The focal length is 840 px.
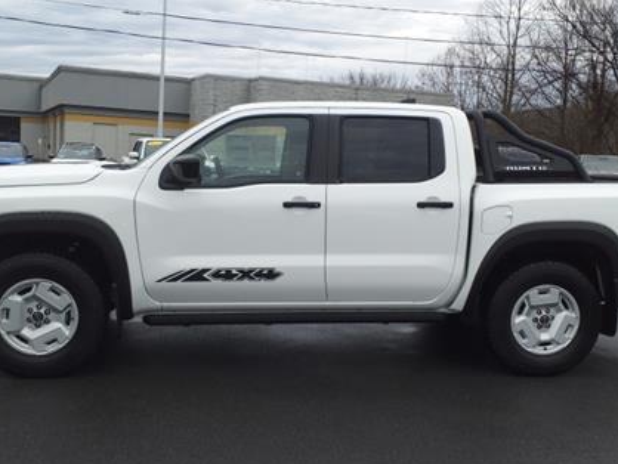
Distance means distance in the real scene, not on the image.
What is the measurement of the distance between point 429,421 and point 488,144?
6.99ft

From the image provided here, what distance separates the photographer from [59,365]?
18.2 feet

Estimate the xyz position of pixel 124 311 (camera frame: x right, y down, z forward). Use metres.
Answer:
(-1.24, 0.53, 5.59)

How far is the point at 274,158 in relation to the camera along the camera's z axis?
5734 millimetres

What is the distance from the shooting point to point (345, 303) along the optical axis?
5.72 m

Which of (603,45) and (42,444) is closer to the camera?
(42,444)

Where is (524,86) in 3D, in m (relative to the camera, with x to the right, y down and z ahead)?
(10.12, -6.85, 39.83)

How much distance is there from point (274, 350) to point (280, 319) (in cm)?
93

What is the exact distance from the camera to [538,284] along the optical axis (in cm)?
586

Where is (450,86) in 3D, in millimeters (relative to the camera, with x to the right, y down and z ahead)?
(8035, -8281, 48095)

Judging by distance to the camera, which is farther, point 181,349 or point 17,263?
point 181,349

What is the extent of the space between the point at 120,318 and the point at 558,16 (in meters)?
37.2

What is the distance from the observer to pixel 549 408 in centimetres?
525

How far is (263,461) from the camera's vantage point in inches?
168

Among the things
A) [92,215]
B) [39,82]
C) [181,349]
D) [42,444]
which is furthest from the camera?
[39,82]

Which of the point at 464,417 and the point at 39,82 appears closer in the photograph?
the point at 464,417

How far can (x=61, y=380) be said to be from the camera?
554 cm

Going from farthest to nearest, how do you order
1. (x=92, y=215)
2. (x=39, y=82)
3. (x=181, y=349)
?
(x=39, y=82)
(x=181, y=349)
(x=92, y=215)

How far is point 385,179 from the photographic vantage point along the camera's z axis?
5.74 metres

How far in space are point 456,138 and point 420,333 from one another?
6.90 feet

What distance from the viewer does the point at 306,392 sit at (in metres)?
5.49

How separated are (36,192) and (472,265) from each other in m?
2.96

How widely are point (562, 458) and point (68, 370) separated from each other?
3183 millimetres
